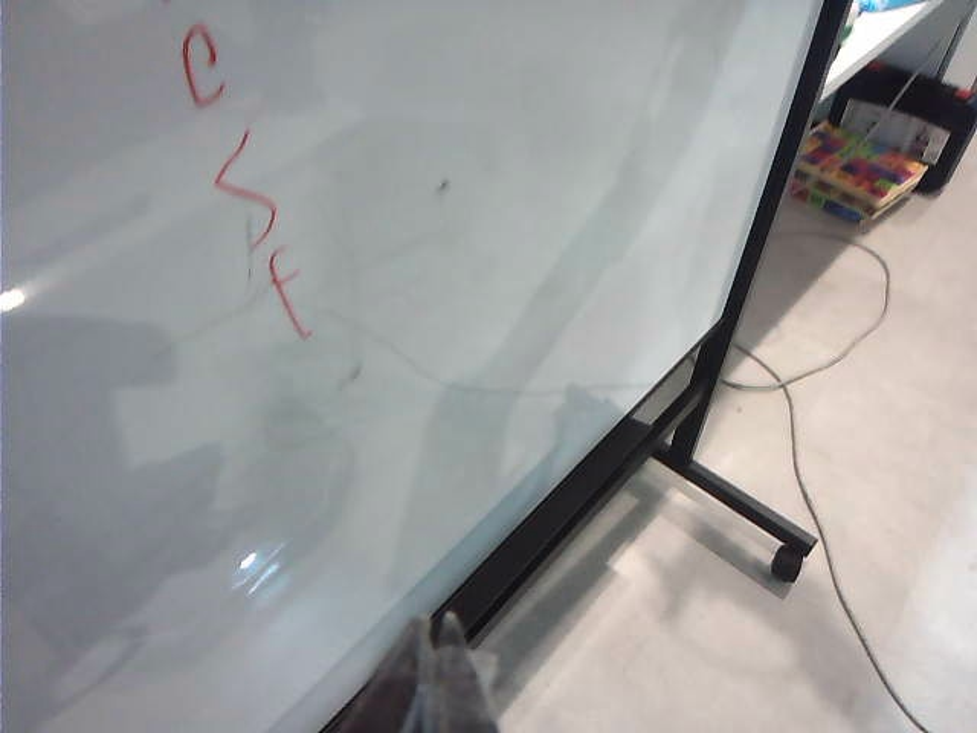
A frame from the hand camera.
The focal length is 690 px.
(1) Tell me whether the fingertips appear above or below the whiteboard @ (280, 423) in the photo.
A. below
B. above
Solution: A
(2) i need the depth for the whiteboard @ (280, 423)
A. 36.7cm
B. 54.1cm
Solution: A
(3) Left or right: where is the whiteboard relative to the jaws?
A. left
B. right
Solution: A
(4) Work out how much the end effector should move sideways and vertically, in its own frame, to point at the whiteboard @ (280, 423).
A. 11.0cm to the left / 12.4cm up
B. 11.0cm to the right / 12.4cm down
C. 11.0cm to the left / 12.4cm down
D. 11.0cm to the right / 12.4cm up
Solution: C
